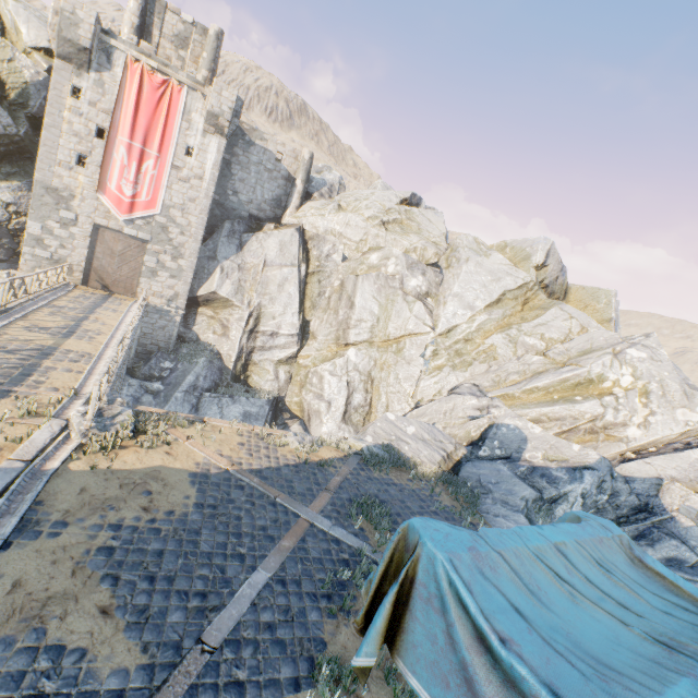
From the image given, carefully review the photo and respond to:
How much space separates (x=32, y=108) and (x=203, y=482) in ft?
84.3

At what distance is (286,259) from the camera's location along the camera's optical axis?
26.7 meters

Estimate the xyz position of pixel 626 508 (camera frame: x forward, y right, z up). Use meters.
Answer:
(12.06, 9.59, -5.52)

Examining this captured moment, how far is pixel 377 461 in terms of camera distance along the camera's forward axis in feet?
36.5

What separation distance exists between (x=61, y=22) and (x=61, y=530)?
84.4ft

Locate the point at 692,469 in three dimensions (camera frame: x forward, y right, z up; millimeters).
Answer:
(12180, 11970, -4206)

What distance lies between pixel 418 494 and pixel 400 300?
15153mm

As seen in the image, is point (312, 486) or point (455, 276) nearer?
point (312, 486)

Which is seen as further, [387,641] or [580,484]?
[580,484]

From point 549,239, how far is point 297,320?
59.7 feet

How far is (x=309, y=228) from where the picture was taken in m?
28.4

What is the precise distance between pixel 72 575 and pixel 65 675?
4.46 ft

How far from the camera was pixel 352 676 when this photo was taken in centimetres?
474

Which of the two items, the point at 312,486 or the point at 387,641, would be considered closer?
the point at 387,641

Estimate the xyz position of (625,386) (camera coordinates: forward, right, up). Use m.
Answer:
(14.88, 11.79, -1.60)

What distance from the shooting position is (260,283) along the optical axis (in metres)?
26.1

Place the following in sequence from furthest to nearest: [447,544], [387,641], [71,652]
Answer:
[71,652] → [387,641] → [447,544]

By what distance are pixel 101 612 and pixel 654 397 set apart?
18.2 meters

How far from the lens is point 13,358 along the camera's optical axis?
33.2 feet

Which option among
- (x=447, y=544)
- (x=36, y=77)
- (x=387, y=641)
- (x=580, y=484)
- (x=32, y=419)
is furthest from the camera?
(x=36, y=77)

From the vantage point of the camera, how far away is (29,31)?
20.6 m

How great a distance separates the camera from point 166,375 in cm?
2344

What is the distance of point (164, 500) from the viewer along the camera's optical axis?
6.79 meters
